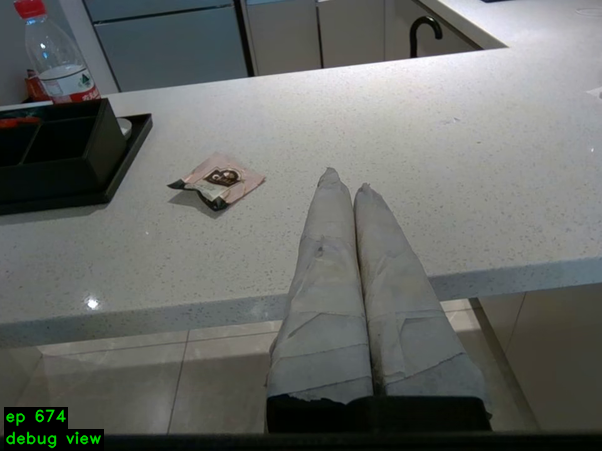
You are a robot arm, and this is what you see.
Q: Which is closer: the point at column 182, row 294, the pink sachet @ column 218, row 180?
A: the point at column 182, row 294
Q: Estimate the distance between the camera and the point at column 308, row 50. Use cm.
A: 196.5 cm
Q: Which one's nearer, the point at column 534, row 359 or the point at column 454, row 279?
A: the point at column 454, row 279
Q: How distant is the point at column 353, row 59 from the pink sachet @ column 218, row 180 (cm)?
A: 169.0 cm
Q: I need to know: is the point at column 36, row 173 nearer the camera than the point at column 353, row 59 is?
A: yes
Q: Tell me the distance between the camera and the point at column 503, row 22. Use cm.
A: 95.5 cm
